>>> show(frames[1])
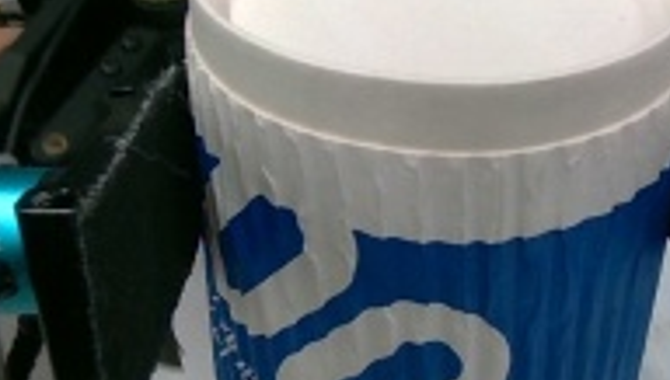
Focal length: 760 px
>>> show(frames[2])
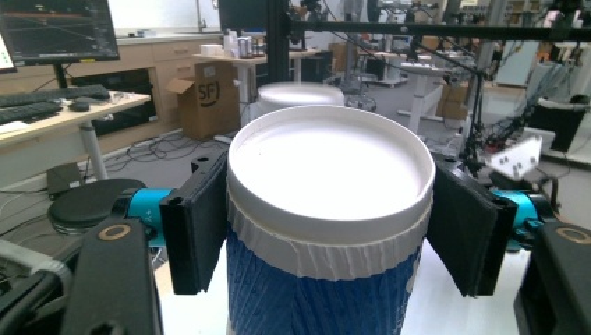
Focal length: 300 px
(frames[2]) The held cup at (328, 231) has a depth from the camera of 7.0 centimeters.
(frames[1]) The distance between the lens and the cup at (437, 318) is 8.0 centimeters.
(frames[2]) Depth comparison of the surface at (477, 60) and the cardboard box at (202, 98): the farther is the cardboard box at (202, 98).
